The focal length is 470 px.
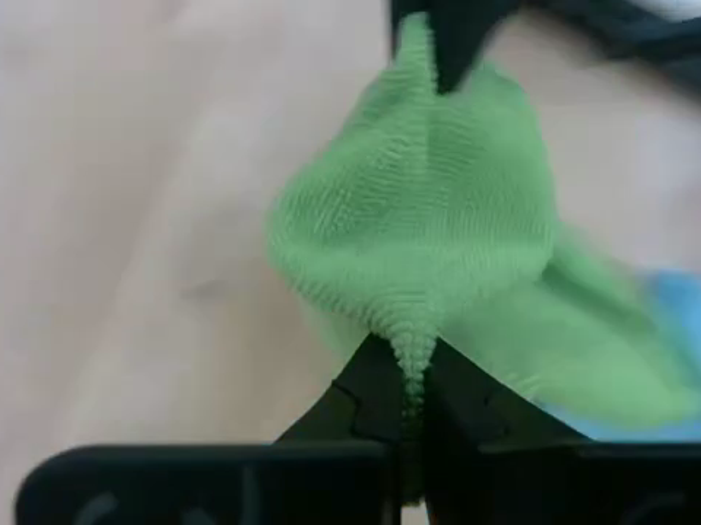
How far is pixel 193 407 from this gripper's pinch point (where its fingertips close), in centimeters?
16.7

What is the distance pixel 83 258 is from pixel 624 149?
40.4cm

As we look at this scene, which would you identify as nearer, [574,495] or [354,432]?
[574,495]

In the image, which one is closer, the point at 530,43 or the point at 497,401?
the point at 497,401

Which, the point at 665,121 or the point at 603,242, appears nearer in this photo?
the point at 603,242

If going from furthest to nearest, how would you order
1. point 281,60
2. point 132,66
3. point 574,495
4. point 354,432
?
point 281,60 > point 132,66 > point 354,432 > point 574,495

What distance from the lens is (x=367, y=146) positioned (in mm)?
109

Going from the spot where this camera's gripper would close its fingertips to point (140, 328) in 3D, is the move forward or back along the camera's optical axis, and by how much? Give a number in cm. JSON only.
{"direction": "forward", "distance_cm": 13.4}

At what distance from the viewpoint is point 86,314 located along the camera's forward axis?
238mm

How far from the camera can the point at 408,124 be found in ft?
0.36

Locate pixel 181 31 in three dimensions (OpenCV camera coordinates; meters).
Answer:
(-0.107, -0.147, 0.302)

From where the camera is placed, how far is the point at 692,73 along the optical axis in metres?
0.42

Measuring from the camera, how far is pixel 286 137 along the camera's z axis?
30.1cm

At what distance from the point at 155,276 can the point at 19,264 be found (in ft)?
0.21

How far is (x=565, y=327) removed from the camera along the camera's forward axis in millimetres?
298

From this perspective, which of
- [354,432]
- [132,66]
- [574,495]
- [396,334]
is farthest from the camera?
[132,66]

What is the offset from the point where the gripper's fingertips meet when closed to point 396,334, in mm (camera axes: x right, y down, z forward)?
(-3, -5, -13)

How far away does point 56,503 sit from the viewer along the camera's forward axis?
3.6 cm

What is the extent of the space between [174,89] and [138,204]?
0.259ft

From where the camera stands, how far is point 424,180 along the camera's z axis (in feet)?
0.38

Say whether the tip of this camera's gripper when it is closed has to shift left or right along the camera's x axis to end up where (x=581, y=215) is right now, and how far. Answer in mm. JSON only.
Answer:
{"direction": "right", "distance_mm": 163}

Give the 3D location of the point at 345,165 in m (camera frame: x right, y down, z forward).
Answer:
(-0.001, -0.022, 0.110)

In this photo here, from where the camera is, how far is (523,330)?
289mm

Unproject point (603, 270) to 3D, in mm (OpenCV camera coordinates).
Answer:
(186, 6, 342)

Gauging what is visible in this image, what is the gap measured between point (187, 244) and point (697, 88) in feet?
1.56

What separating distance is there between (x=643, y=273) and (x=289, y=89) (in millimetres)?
293

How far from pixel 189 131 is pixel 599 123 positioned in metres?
0.33
